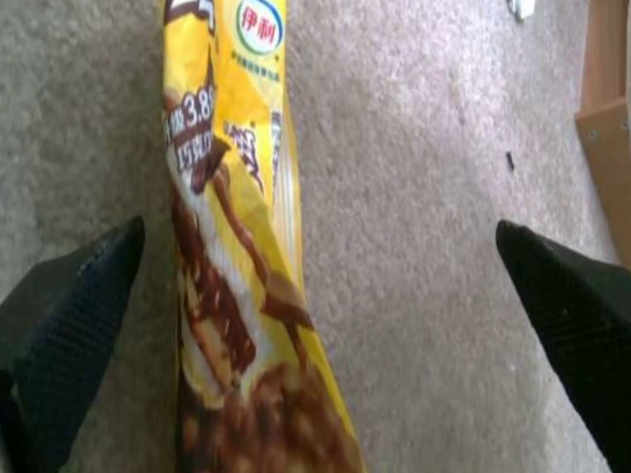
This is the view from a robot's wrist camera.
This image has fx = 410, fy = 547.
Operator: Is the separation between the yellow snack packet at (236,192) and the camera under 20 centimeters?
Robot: yep
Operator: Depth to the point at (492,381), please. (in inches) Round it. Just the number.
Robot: 11
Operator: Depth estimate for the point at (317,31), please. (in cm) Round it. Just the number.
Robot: 20
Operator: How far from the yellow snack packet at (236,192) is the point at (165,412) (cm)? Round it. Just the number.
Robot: 6
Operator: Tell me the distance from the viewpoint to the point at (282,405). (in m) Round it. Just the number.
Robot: 0.12
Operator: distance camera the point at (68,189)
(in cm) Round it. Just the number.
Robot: 11
